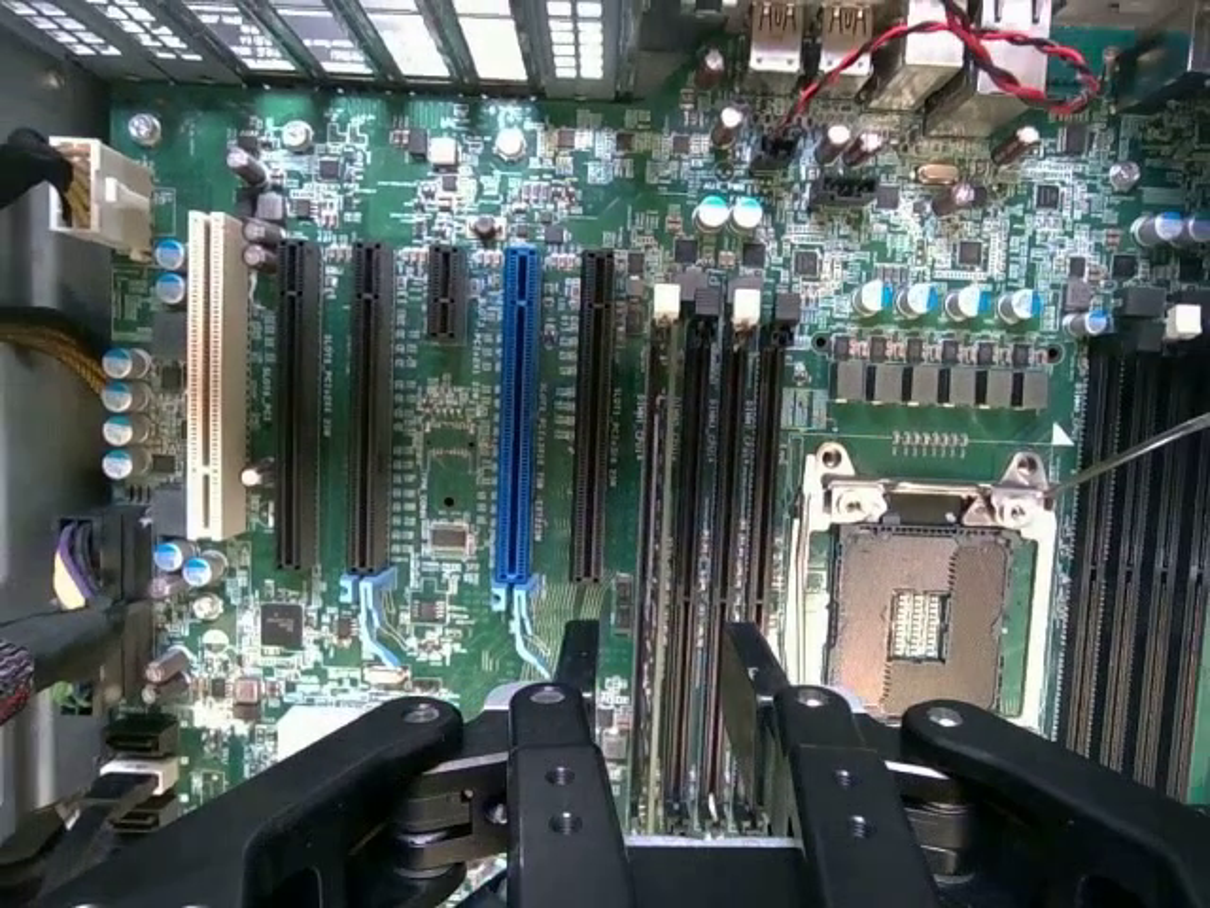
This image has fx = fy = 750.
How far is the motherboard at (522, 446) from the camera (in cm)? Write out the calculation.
Real size ≈ 26.6 cm
Endpoints: (133, 440), (1077, 455)
Size in the image = √((1077 − 133)² + (455 − 440)²) = 944 px
Distance = focal length × real size ÷ size in the image = 750 × 26.6 ÷ 944 = 21.1 cm
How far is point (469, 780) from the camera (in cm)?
9.5
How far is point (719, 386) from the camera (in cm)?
20.7
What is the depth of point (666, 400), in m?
0.207
